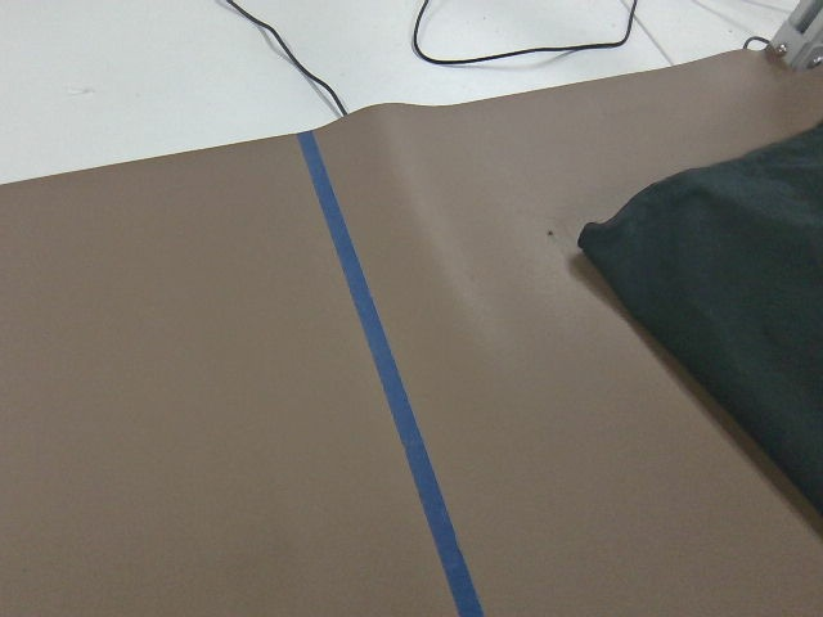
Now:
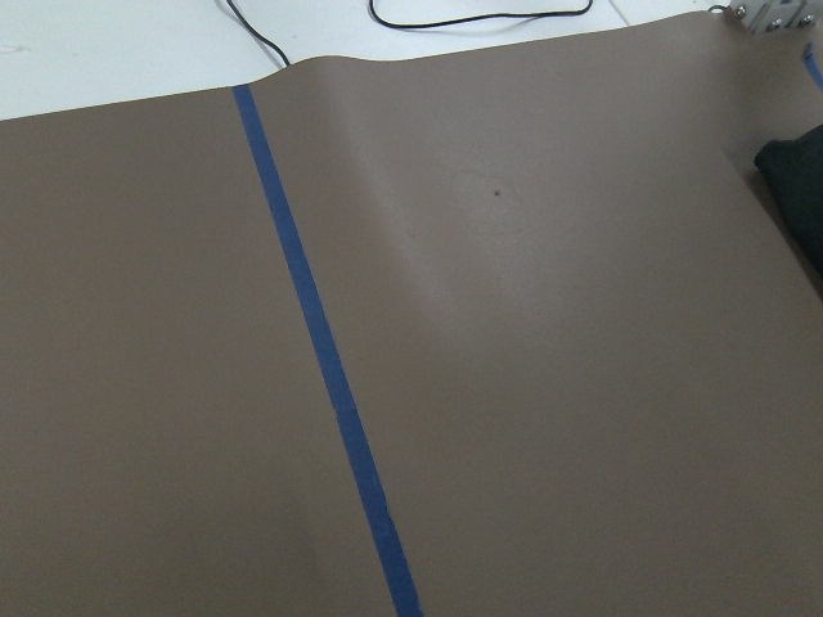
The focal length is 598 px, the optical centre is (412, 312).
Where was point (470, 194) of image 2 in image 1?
[523, 235]
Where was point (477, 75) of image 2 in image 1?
[527, 117]
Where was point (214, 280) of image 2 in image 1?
[287, 320]
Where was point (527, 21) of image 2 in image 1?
[566, 54]
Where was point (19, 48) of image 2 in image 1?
[87, 90]
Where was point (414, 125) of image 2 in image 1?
[469, 168]
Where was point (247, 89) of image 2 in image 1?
[311, 136]
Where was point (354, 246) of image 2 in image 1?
[416, 286]
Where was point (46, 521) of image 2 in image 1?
[143, 549]
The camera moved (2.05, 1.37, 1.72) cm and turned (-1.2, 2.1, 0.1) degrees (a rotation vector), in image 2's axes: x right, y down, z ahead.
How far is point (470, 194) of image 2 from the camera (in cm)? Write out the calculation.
Same point in image 1: (523, 235)
Lens distortion: small
Without the rotation = (523, 235) rotated by (1.2, -2.1, -0.1) degrees = (501, 223)
Disparity in x = 501 - 470 = 31 px
Pixels from centre = 501 - 412 = 89 px
Depth = (focal length * move right - pixels from centre * move ahead) / disparity = (598 * 2.05 - 89 * 1.72) / 31 = (1225.9 - 153.08) / 31 = 1072.82 / 31 = 34.6 cm
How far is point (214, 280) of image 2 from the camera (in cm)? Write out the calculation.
Same point in image 1: (287, 320)
Lens distortion: small
Without the rotation = (287, 320) rotated by (1.2, -2.1, -0.1) degrees = (264, 308)
Disparity in x = 264 - 214 = 50 px
Pixels from centre = 264 - 412 = -148 px
Depth = (focal length * move right - pixels from centre * move ahead) / disparity = (598 * 2.05 - (-148) * 1.72) / 50 = (1225.9 - (-254.56)) / 50 = 1480.46 / 50 = 29.6 cm
